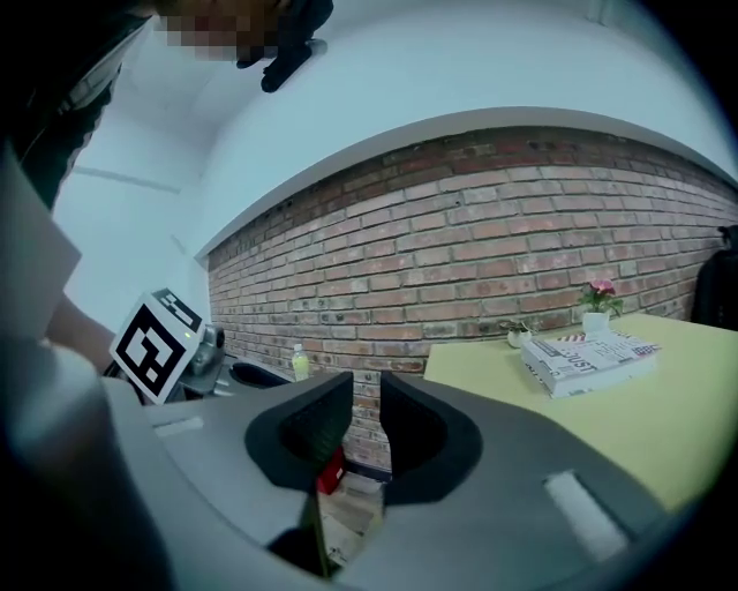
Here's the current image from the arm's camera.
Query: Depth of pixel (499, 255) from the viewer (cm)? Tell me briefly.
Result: From the viewpoint of this photo, pixel (499, 255) is 44.3 cm away.
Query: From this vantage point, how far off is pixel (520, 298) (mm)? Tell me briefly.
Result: From where the picture was taken, pixel (520, 298) is about 418 mm away.
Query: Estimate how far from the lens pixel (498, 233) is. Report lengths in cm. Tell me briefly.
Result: The estimated depth of pixel (498, 233) from the camera is 44.1 cm.
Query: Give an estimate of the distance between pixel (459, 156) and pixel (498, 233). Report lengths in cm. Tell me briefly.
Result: Going straight from pixel (459, 156) to pixel (498, 233) covers 30.2 cm.
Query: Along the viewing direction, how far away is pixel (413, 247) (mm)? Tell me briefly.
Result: From the lens, pixel (413, 247) is about 550 mm away.
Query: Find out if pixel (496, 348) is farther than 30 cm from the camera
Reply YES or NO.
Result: YES.
